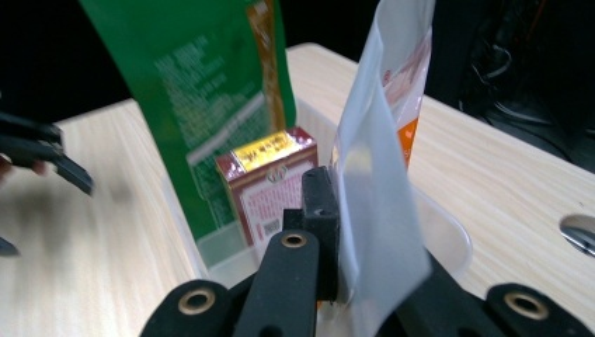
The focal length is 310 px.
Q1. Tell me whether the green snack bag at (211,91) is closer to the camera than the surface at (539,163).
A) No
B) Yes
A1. B

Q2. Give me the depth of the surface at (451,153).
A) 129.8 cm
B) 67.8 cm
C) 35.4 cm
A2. C

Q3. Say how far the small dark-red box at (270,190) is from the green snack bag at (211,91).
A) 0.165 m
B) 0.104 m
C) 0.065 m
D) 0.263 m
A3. C

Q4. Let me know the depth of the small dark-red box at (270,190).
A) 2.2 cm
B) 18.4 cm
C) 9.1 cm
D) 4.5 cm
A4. B

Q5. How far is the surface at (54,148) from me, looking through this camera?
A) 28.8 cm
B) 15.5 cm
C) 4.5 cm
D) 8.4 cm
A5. A

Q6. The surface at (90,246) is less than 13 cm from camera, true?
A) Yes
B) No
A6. B

